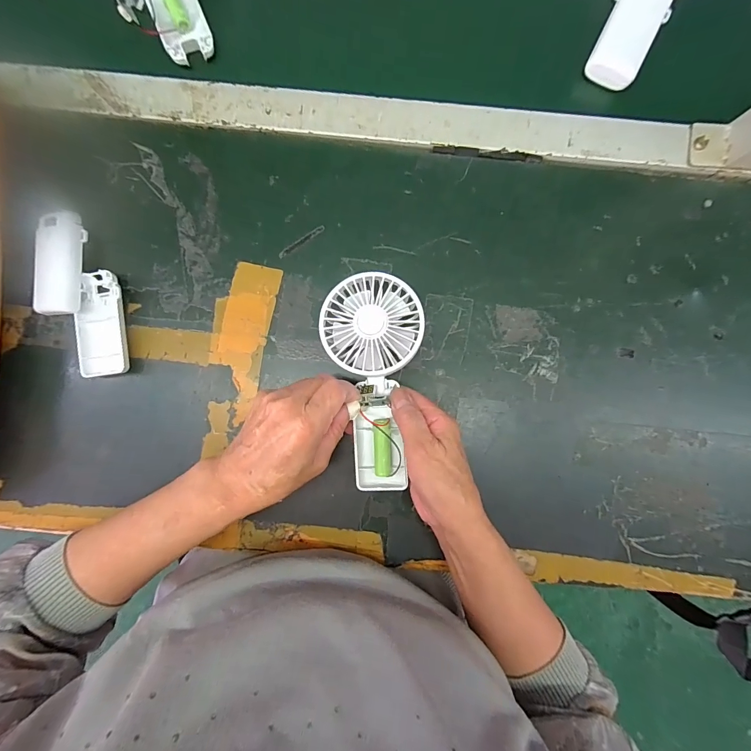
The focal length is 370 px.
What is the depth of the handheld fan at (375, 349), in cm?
32.1
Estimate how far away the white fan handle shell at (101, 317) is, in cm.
34.5
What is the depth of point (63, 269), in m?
0.33
